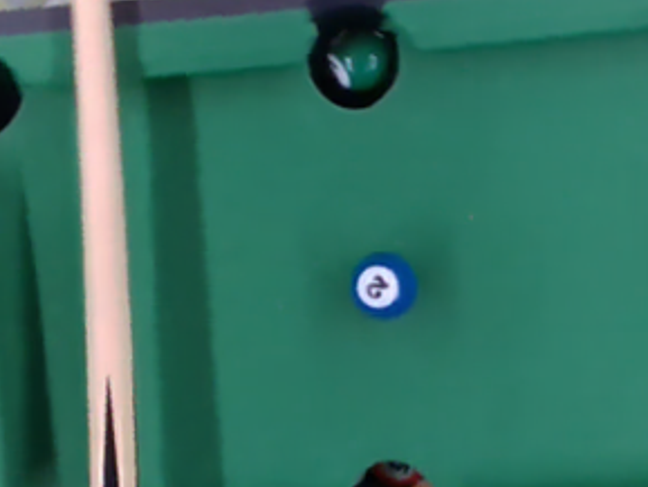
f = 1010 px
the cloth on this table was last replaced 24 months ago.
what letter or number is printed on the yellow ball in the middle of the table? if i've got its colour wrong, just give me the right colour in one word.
blue
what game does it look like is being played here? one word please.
pool
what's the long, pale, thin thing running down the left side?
it's a wooden cue stick.
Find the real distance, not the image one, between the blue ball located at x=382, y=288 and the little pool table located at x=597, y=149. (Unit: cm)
Around 9.6 cm
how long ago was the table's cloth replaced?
24 months ago
